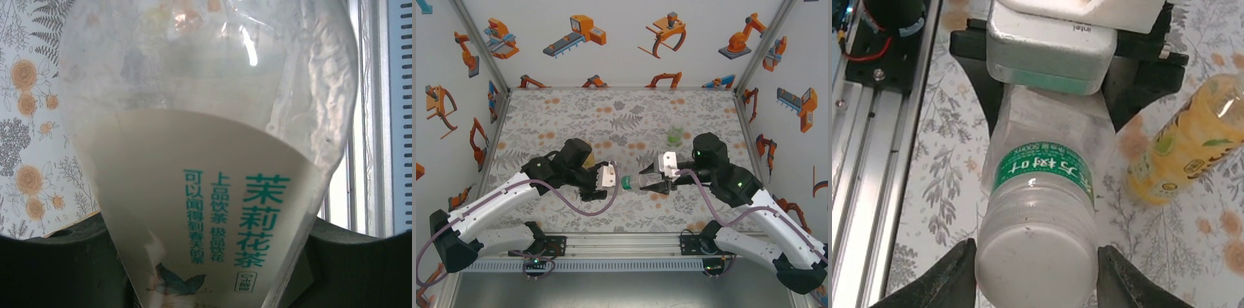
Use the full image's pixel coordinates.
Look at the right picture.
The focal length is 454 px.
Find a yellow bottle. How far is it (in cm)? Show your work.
Position in the image: (1202, 134)
Edges: (1183, 106), (1230, 153)
Span in pixels = sqrt((1230 - 1183)^2 + (153 - 106)^2) = 66 px
Real span ≈ 5.7 cm
Distance = focal length * real span / span in pixels = 454 * 5.7 / 66 = 39.2 cm
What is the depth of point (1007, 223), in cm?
13.5
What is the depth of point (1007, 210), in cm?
14.2
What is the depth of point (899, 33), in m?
0.509
